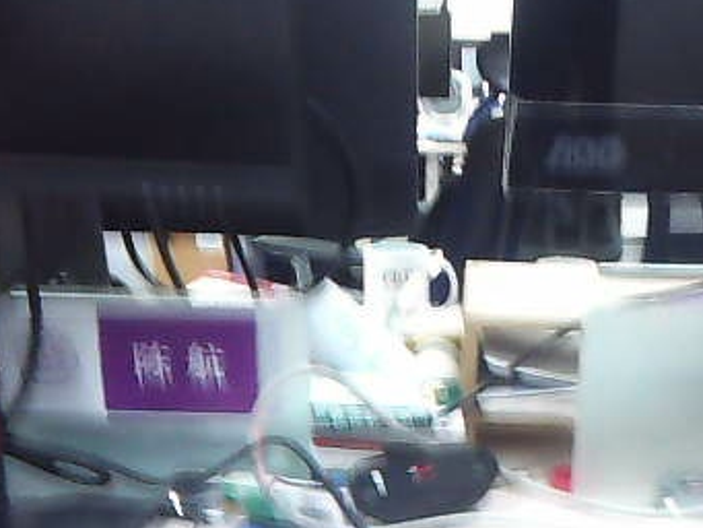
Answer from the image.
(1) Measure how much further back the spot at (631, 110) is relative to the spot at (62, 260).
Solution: 121 millimeters
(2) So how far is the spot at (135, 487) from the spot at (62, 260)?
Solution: 173 millimeters
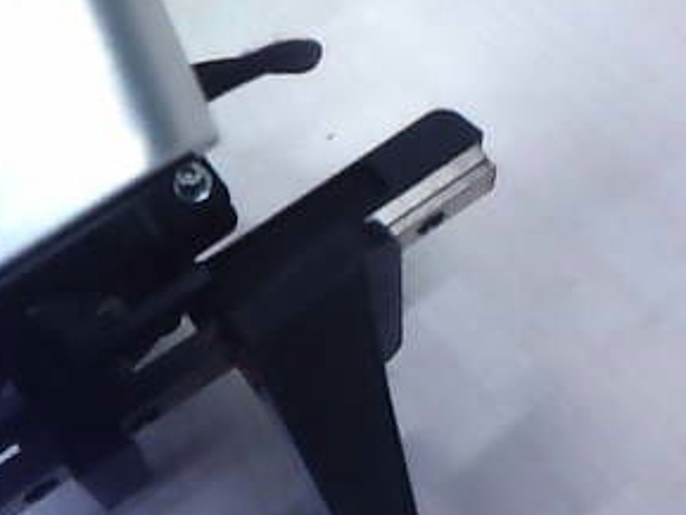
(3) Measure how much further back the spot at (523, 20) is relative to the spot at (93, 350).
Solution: 102 millimeters
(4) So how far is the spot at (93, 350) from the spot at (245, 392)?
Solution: 75 millimeters
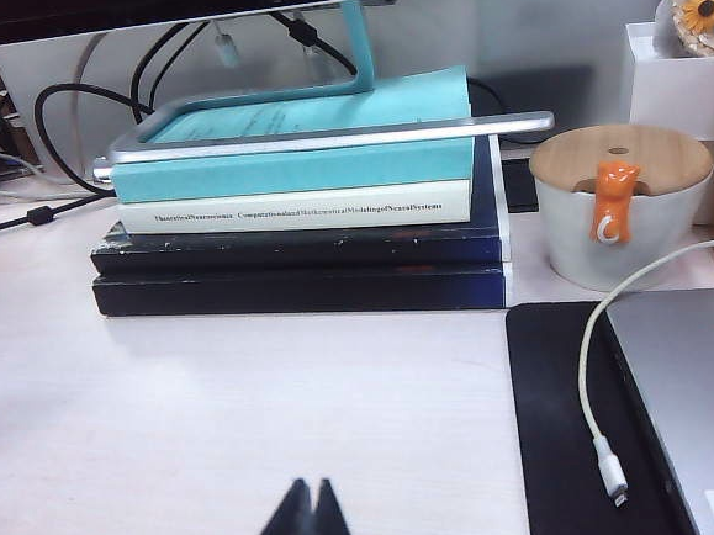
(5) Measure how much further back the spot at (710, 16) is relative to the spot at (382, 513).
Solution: 93 millimeters
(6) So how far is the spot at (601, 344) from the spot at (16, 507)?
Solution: 318 millimeters
